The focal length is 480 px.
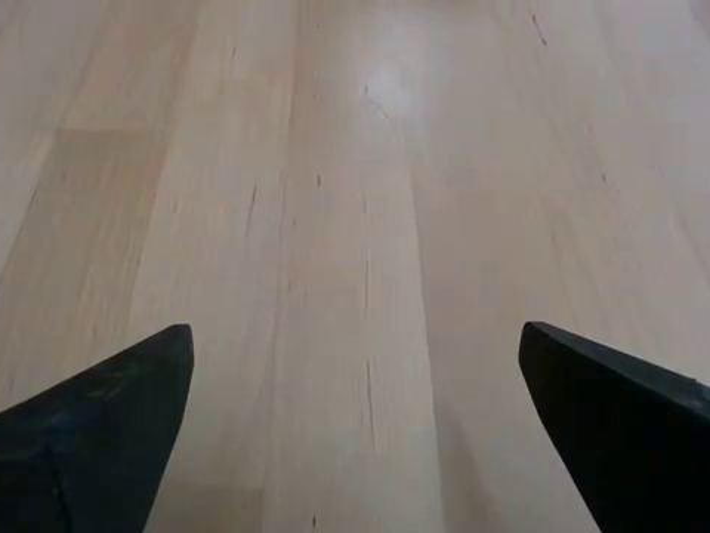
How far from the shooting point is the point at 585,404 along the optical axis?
90mm

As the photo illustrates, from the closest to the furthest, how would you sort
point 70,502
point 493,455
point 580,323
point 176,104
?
point 70,502 → point 493,455 → point 580,323 → point 176,104

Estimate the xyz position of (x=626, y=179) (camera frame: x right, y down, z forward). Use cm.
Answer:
(10.1, -3.2, 18.9)

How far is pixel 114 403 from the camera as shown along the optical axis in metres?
0.070

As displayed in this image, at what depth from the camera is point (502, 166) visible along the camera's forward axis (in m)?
0.190

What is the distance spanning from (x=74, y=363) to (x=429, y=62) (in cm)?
18.7

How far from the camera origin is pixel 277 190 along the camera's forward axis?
0.178 m

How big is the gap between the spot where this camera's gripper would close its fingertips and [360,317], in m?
0.045

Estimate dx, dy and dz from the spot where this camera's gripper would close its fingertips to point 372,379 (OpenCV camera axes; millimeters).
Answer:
(4, 15, 35)

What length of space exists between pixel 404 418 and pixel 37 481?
0.102 metres

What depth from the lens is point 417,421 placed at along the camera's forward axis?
0.457 ft

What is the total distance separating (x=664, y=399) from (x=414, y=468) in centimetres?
7.5

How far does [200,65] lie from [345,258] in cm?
12.0

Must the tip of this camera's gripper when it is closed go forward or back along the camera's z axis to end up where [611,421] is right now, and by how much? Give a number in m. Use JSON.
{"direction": "back", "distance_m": 0.025}

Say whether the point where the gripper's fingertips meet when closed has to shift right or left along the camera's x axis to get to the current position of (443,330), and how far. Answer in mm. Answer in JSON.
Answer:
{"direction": "right", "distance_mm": 27}

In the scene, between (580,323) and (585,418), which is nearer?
(585,418)

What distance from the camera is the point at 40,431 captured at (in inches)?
2.26

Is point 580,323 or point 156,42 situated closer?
point 580,323

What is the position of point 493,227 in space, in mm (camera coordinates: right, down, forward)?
(48, -14, 175)

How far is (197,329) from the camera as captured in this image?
5.84 inches

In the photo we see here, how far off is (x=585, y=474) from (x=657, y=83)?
192 mm

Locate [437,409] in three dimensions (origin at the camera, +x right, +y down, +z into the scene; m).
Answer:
(0.023, 0.041, 0.141)

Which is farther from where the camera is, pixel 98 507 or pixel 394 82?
pixel 394 82

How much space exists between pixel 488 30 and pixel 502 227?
11.3 centimetres

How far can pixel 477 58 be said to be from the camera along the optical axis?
221 millimetres

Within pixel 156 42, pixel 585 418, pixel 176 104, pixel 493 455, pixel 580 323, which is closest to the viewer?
pixel 585 418

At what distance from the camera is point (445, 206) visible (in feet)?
0.585
